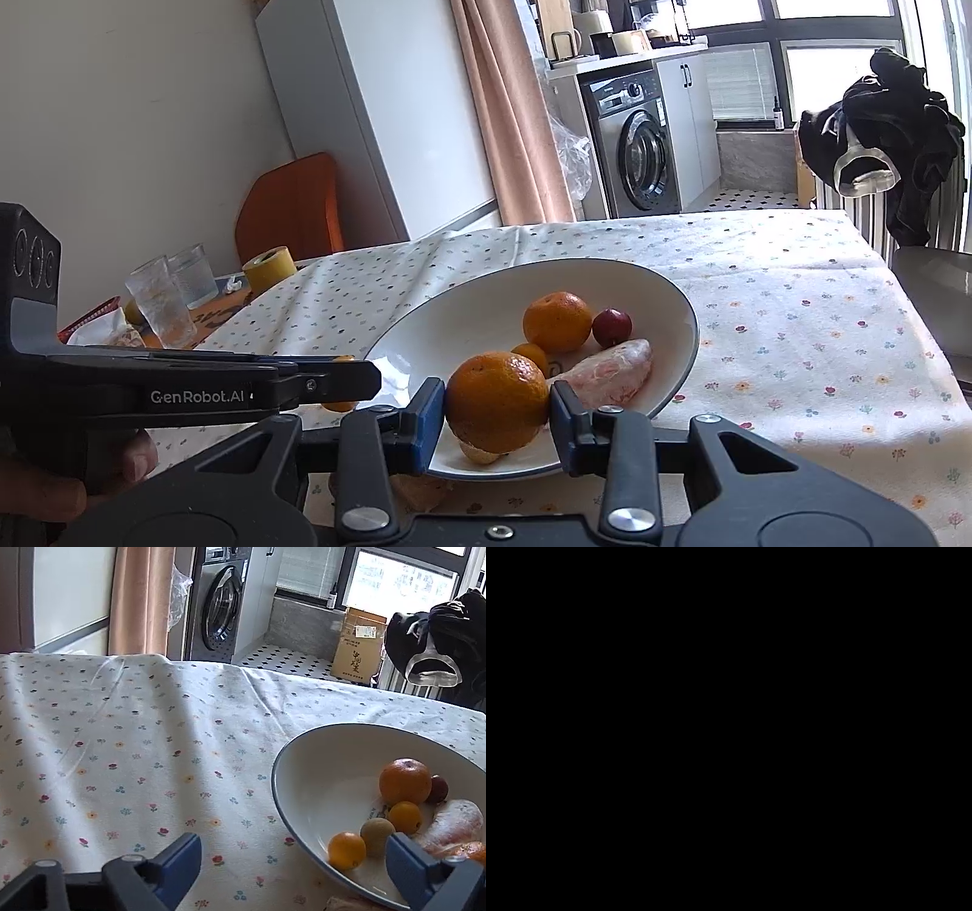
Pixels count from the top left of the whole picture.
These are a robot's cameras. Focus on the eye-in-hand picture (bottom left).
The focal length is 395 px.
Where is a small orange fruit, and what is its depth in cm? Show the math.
Pixel: (346, 849)
Endpoints: (327, 851), (366, 851)
Size in the image = 366 − 327 = 39 px
Physical size ≈ 2.5 cm
Depth = focal length × physical size / size in the image = 395 × 2.5 / 39 = 25.3 cm
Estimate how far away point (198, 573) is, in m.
1.513
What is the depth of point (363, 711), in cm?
47.9
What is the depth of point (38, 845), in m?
0.202
